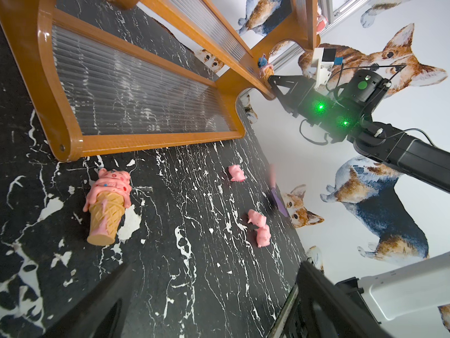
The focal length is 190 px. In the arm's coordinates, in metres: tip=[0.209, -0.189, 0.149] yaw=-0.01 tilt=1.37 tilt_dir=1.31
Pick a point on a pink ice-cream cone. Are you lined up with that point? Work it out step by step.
Pink ice-cream cone: pixel (107, 205)
Spot straight below the gripper: (87, 309)
Error right in the picture ≈ -0.030 m (measured parallel to the ground, though from here the point appears right of the landing spot)
Error up in the picture ≈ 0.067 m
Picture right, in the arm's axes = (cos(yaw), sin(yaw)) = (cos(-0.01), sin(-0.01)) = (1.000, -0.010)
Picture up, in the arm's axes = (-sin(yaw), cos(yaw)) = (0.010, 1.000)
Move = error right × picture right + error up × picture up = -0.030 × (1.000, -0.010) + 0.067 × (0.010, 1.000) = (-0.029, 0.067) m
Goal = tip + move = (0.209, -0.189) + (-0.029, 0.067) = (0.180, -0.122) m
Distance to move = √((-0.029)² + 0.067²) = 0.073 m
Lined up (within 0.02 m)? 0.073 ≥ 0.02, so no
